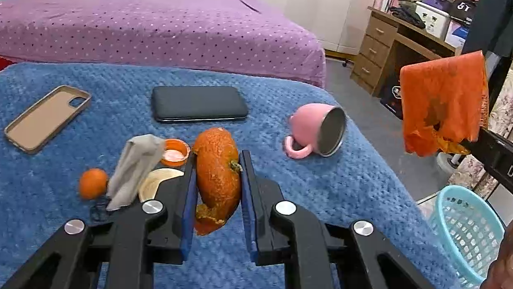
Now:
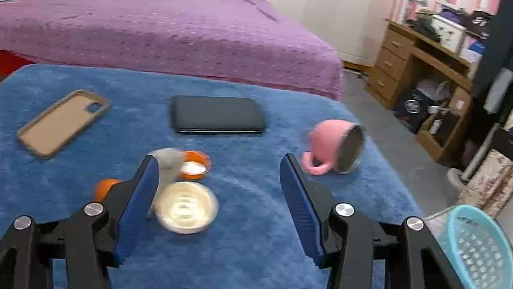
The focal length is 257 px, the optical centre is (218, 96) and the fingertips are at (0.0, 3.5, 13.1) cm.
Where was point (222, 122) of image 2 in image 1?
[204, 110]
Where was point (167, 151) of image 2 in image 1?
[146, 138]
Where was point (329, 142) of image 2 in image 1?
[310, 125]
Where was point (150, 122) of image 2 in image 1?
[133, 113]
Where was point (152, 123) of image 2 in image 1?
[135, 114]
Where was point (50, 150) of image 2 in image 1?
[35, 145]
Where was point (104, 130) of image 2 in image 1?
[88, 123]
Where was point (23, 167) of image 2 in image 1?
[11, 163]
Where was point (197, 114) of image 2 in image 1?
[179, 103]
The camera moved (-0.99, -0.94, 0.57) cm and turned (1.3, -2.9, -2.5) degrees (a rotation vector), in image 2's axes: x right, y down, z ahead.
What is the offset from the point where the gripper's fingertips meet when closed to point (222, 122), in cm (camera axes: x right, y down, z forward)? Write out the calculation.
Match in image 1: (204, 110)
Lens distortion: small
Corrected for the turn = (204, 110) rotated by (-1.3, 2.9, 2.5) degrees = (216, 115)
Parallax in y = 115 - 122 = -7 px, too small to triangulate
Estimated depth: about 39.5 cm
Right of the camera: about 0.8 cm
Down from the camera: about 3.9 cm
From the fingertips = (right, down, depth) - fingertips = (0.8, 3.9, 39.5) - (0.0, 3.5, 13.1) = (0.8, 0.4, 26.4) cm
Between the fingers? no
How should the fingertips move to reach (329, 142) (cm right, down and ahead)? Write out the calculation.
Match in image 1: (310, 125)
Lens distortion: small
Corrected for the turn = (310, 125) rotated by (-1.3, 2.9, 2.5) degrees = (324, 136)
Parallax in y = 136 - 142 = -6 px, too small to triangulate
Estimated depth: about 33.7 cm
Right of the camera: about 15.9 cm
Down from the camera: about 6.5 cm
From the fingertips = (right, down, depth) - fingertips = (15.9, 6.5, 33.7) - (0.0, 3.5, 13.1) = (15.9, 3.0, 20.6) cm
Between the fingers? no
